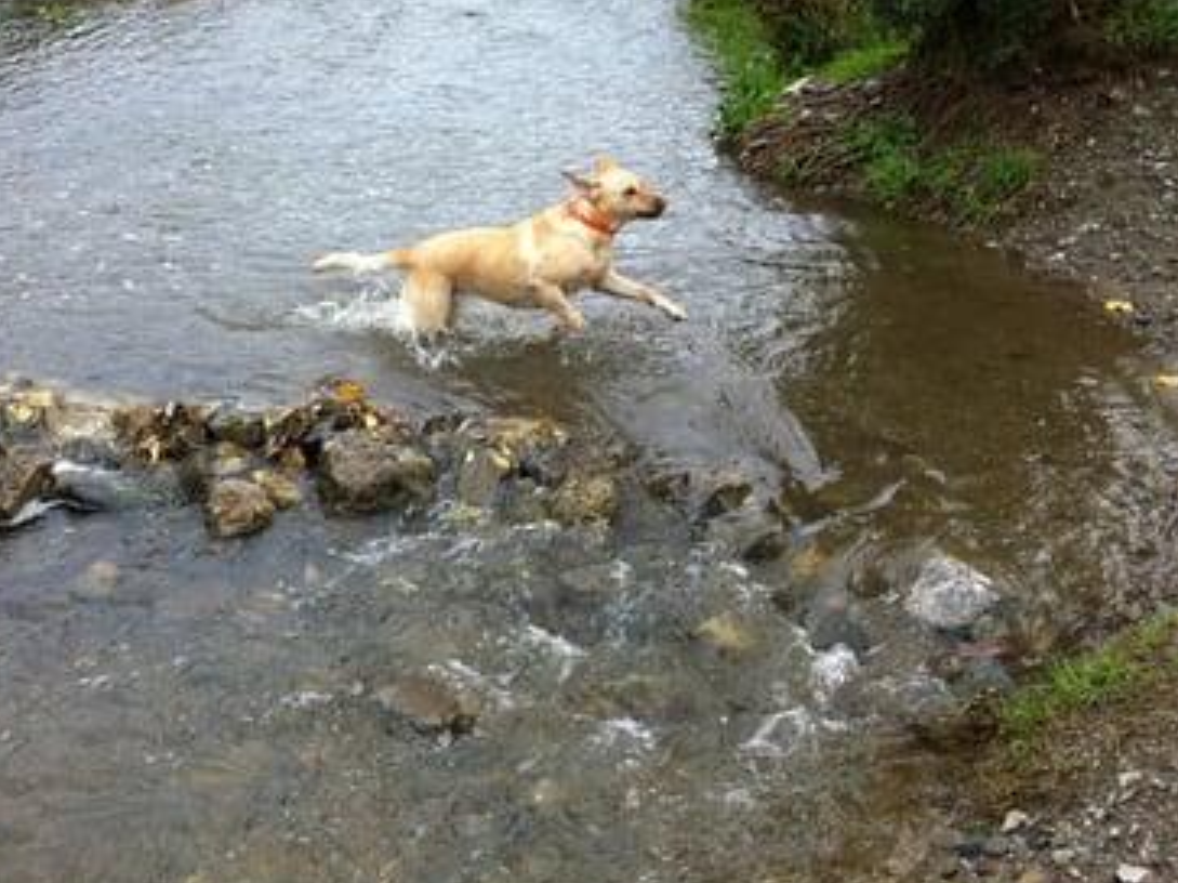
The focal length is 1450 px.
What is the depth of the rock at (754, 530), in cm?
719.9
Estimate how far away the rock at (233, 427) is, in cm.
818.0
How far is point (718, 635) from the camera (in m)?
6.402
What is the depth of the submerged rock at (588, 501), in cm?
743.8
